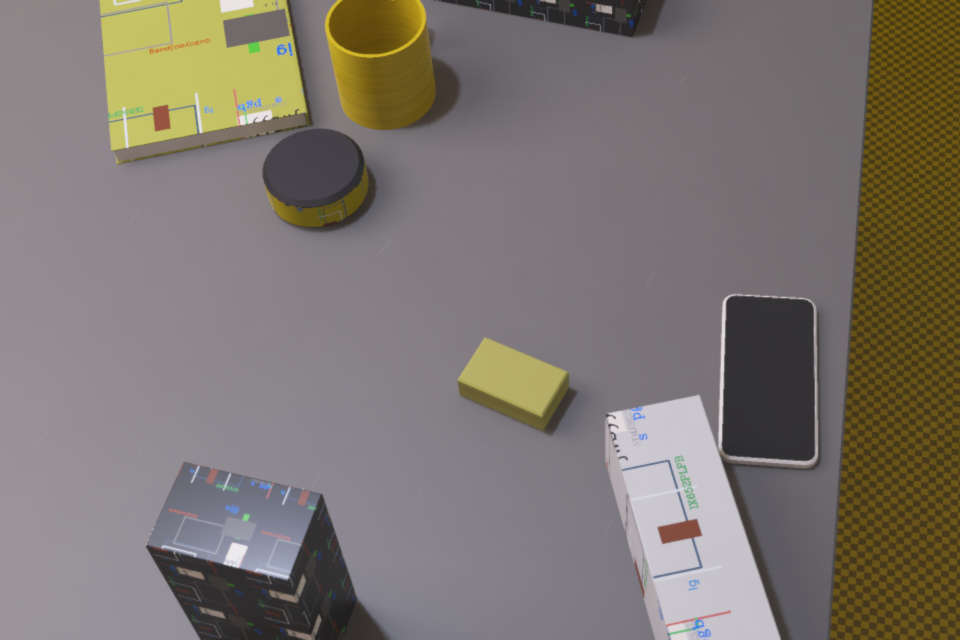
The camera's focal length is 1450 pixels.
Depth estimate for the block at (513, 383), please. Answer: 1077 millimetres
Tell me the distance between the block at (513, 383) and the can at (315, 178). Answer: 253 millimetres
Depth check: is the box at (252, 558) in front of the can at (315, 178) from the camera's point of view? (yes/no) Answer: Yes
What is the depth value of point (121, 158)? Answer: 1256 millimetres
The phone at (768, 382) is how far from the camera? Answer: 1080 millimetres
